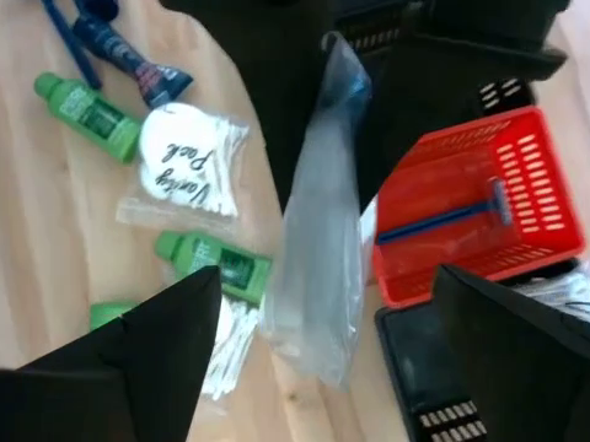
How far from the camera would you say pixel <444, 350> is? Answer in cm. No need to be exact. -> about 33cm
Give the 3D distance separating the red basket at <534, 233> and pixel <498, 189>. Answer in cm. No need to be exact. -> about 5cm
closest to cam between pixel <348, 208> and pixel <439, 186>? -> pixel <348, 208>
Does pixel <74, 173> lie beyond 69cm of the camera? -> nope
At what distance from the camera does the red basket at <534, 233> appear? Answer in cm. No need to be exact. -> about 32cm
I'd like to know the distance between pixel <51, 276> and pixel <16, 129>. Answer in cm. No need to be exact. -> about 13cm
depth from camera for pixel <498, 189>
Answer in cm. No need to be exact. -> about 33cm
Could you estimate how far pixel <51, 276> is from the camera? Answer in cm. No need to be exact. -> about 34cm
